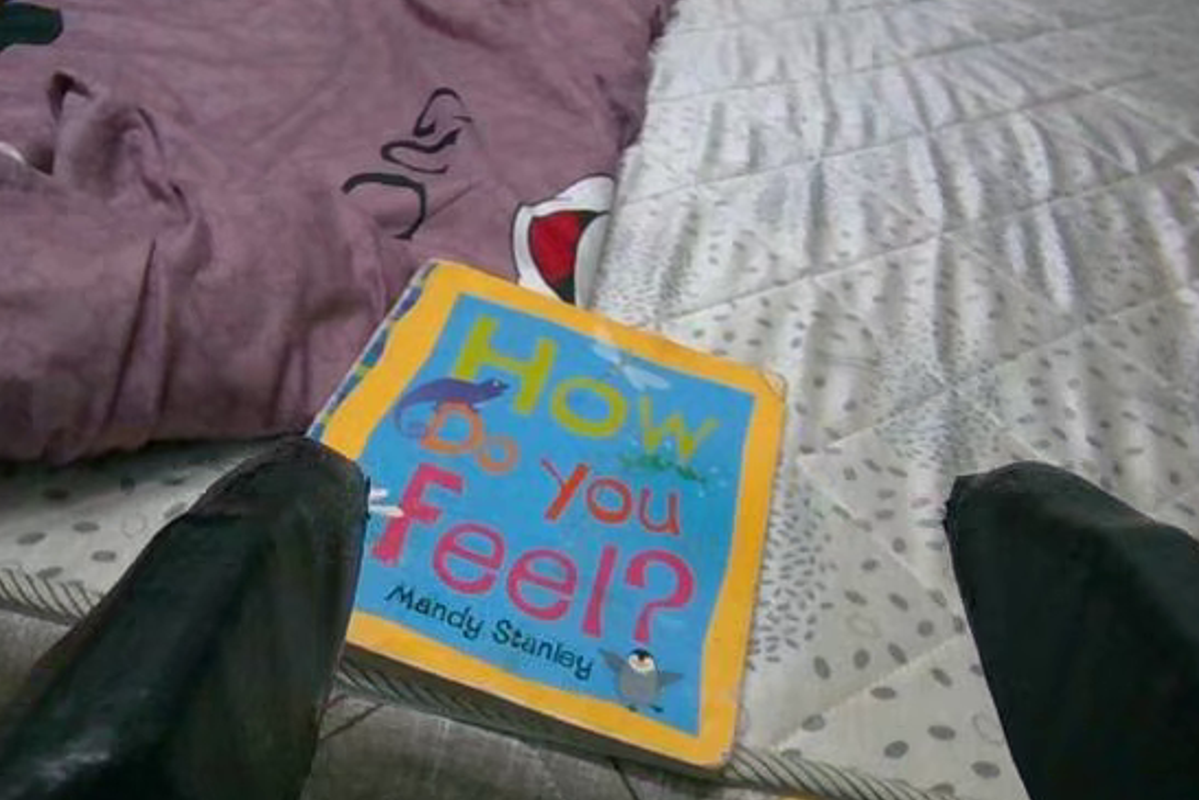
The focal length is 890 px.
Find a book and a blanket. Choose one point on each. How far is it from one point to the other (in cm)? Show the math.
Book: at (571, 467), depth ≈ 33.1 cm
Blanket: at (165, 211), depth ≈ 33.4 cm
Offset across the image ≈ 18.0 cm
Depth offset = 33.4 − 33.1 = 0.3 cm
Distance = √(offset across the image² + depth offset²) = √(18.0² + 0.3²) = 18.0 cm
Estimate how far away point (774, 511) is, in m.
0.35
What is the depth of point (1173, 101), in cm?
68.1
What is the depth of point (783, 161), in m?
0.55
